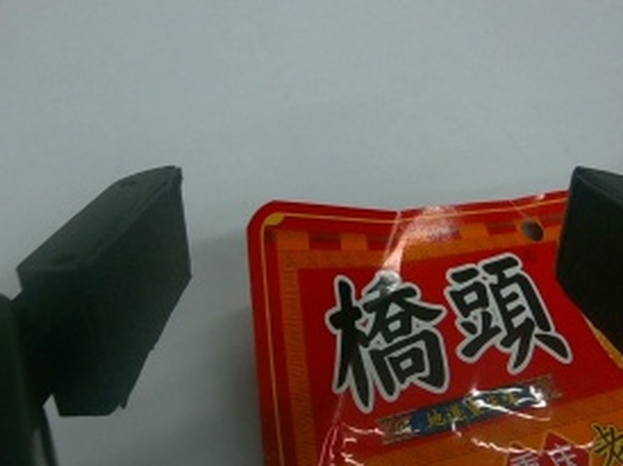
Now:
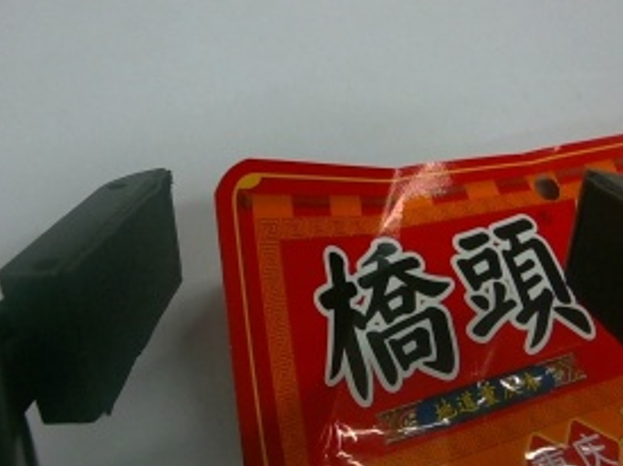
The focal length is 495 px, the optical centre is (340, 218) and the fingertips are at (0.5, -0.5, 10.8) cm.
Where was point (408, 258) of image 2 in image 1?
[406, 287]
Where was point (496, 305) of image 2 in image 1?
[483, 331]
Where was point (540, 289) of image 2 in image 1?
[522, 318]
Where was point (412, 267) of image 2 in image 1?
[410, 295]
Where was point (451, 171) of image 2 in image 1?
[446, 214]
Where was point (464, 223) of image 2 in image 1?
[457, 259]
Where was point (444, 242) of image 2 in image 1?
[439, 275]
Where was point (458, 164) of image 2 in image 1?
[453, 208]
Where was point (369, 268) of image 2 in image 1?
[373, 295]
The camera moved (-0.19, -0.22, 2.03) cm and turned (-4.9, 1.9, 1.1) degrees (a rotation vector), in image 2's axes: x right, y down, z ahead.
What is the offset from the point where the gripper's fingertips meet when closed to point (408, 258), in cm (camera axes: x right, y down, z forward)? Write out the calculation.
Match in image 1: (406, 287)
Lens distortion: small
Corrected for the turn = (406, 287) rotated by (4.9, -1.9, -1.1) degrees = (390, 243)
Parallax in x = 390 - 408 = -18 px
Pixels from centre = 390 - 340 = 50 px
Depth = (focal length · move right - pixels from centre · move ahead) / parallax = (495 · (-0.19) - 50 · 2.03) / (-18) = (-94.05 - 101.5) / (-18) = -195.55 / (-18) = 10.9 cm
Right of the camera = (x - centre x) · depth / focal length = (408 - 340) · 10.9 / 495 = 1.5 cm
Down from the camera = (y - centre y) · depth / focal length = (258 - 218) · 10.9 / 495 = 0.9 cm
From the fingertips = (right, down, depth) - fingertips = (1.5, 0.9, 10.9) - (0.5, -0.5, 10.8) = (1.0, 1.4, 0.1) cm
Between the fingers? maybe
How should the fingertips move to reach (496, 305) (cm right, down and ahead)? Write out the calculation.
Match in image 1: (483, 331)
Lens distortion: small
Corrected for the turn = (483, 331) rotated by (4.9, -1.9, -1.1) degrees = (465, 284)
Parallax in x = 465 - 496 = -31 px
Pixels from centre = 465 - 340 = 125 px
Depth = (focal length · move right - pixels from centre · move ahead) / parallax = (495 · (-0.19) - 125 · 2.03) / (-31) = (-94.05 - 253.75) / (-31) = -347.8 / (-31) = 11.2 cm
Right of the camera = (x - centre x) · depth / focal length = (496 - 340) · 11.2 / 495 = 3.5 cm
Down from the camera = (y - centre y) · depth / focal length = (305 - 218) · 11.2 / 495 = 2.0 cm
From the fingertips = (right, down, depth) - fingertips = (3.5, 2.0, 11.2) - (0.5, -0.5, 10.8) = (3.0, 2.5, 0.4) cm
Between the fingers? no
